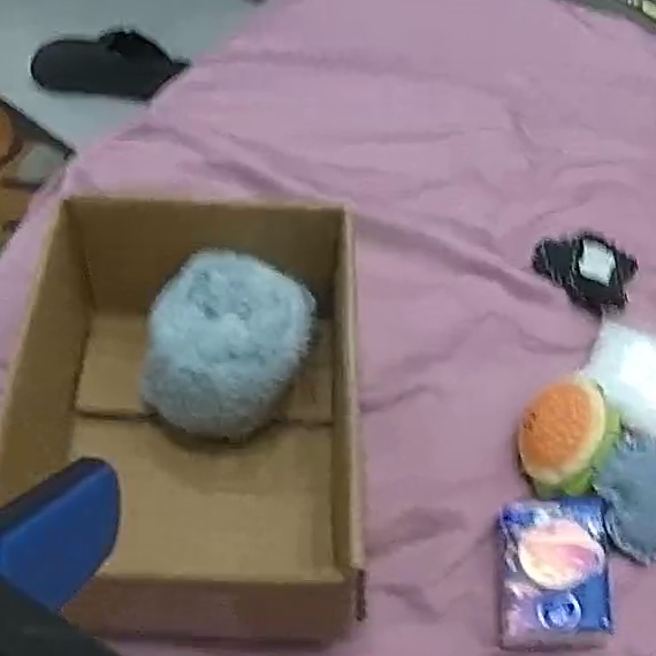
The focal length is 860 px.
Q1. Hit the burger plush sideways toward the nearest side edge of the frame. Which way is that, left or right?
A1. right

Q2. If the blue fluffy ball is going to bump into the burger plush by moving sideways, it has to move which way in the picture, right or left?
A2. right

